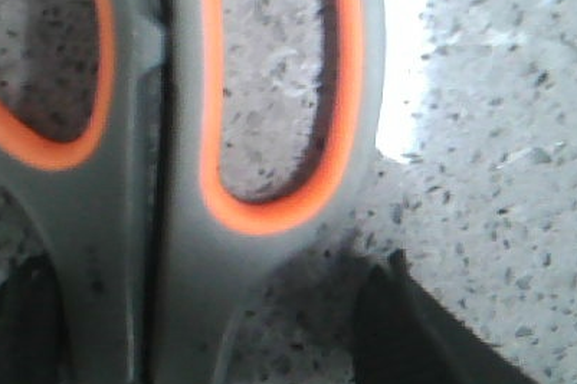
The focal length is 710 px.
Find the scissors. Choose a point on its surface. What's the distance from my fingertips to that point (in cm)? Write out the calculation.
Where the fingertips would meet: at (214, 311), depth ≈ 11.6 cm
Scissors: at (156, 273), depth ≈ 11.6 cm
Forward = object depth - fingertip depth = 11.6 - 11.6 = 0.0 cm
Right of the fingertips ≈ -1.0 cm
Down from the fingertips ≈ -0.6 cm
Distance = √(forward² + right² + down²) = √(0.0² + (-1.0)² + (-0.6)²) = 1.2 cm
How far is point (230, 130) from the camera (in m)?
0.12
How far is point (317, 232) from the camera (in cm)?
11.9
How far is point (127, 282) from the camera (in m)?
0.12
